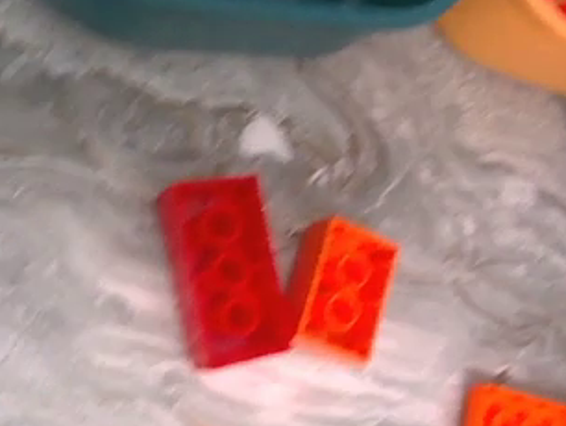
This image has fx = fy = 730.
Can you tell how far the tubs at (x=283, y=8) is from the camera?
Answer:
0.223 metres.
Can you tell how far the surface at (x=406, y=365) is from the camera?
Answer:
0.299 metres.
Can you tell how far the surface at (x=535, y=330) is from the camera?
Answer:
0.334 metres.
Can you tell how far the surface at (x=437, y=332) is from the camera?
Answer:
0.308 metres.
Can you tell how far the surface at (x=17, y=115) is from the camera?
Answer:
0.249 metres.
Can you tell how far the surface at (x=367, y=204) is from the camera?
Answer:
0.304 metres.
